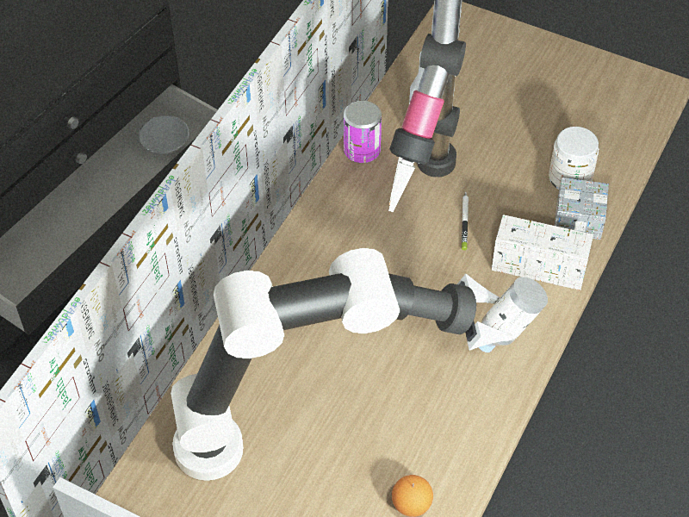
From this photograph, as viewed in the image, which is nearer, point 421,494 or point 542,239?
point 421,494

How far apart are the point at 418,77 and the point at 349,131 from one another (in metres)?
0.172

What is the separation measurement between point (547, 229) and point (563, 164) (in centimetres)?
17.6

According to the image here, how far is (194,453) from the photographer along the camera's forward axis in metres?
2.260

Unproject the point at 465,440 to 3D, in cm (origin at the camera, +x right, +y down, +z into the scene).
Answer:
(20.8, 31.3, 231.7)

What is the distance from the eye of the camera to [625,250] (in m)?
3.411

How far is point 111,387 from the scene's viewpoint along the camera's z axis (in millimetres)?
2491

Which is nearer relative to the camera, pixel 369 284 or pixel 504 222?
pixel 369 284

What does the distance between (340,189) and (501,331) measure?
0.607m

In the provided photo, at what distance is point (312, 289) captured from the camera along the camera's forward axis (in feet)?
6.631

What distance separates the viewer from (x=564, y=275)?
2.484 metres

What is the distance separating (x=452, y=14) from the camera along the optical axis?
2240mm

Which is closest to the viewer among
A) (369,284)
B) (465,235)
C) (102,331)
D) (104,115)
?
(369,284)

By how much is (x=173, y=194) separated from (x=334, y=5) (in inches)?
24.71

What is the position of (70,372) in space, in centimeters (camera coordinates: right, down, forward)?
(-46.9, 19.5, 230.9)

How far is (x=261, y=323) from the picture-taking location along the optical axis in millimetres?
1955

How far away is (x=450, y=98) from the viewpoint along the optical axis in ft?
8.261
